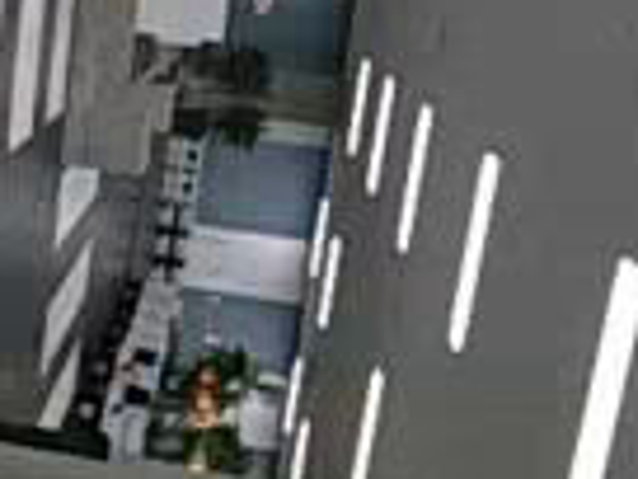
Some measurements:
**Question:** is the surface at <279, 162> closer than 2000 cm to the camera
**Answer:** Yes.

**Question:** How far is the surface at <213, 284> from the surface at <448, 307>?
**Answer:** About 670.6 cm apart.

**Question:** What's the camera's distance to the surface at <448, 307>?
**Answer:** The surface at <448, 307> sits about 723.1 cm away.

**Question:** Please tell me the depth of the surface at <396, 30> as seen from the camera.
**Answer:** Roughly 1112.5 cm from the viewpoint.

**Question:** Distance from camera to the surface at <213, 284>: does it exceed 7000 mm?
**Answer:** Yes.

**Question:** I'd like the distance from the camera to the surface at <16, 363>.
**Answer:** About 600.5 cm from the camera.

